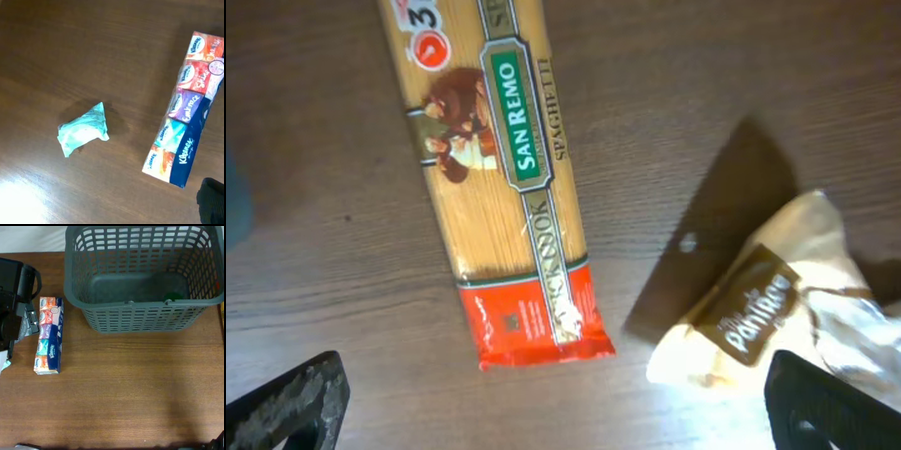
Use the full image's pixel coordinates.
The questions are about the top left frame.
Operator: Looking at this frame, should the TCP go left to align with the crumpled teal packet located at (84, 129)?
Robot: yes
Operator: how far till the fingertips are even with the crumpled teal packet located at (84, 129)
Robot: Around 0.302 m to go.
